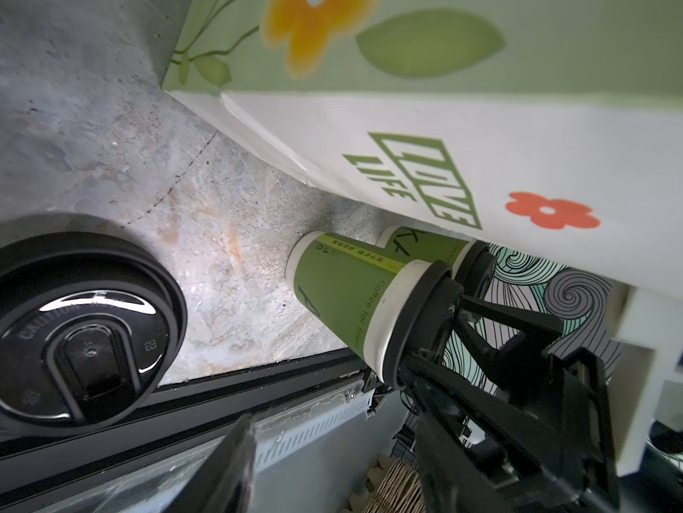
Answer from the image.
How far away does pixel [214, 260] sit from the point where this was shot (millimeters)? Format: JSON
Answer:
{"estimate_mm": 191}
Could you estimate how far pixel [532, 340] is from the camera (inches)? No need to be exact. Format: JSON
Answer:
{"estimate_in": 8}
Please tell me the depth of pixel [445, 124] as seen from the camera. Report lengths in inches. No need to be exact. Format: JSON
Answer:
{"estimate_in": 3}
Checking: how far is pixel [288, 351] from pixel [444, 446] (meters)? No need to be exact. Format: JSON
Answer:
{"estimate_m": 0.23}
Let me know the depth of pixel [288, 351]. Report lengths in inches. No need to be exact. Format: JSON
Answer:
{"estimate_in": 11}
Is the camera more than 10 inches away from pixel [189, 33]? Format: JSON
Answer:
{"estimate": false}
